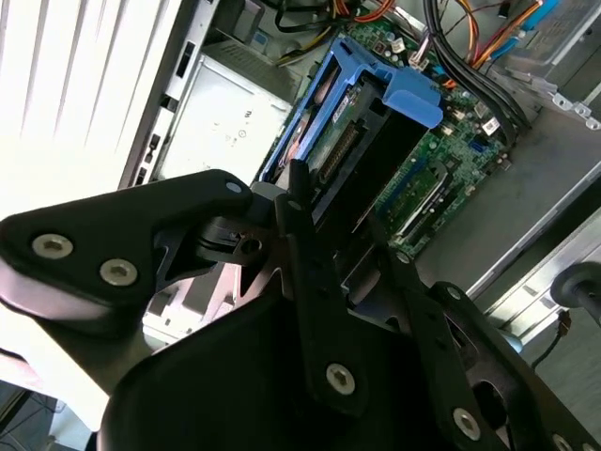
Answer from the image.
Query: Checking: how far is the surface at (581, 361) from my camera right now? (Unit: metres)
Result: Maybe 1.828 metres.
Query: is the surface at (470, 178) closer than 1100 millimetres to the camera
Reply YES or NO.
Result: YES
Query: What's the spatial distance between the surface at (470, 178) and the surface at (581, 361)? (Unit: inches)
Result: It comes to 77.1 inches.
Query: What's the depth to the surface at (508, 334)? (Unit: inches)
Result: Close to 23.0 inches.
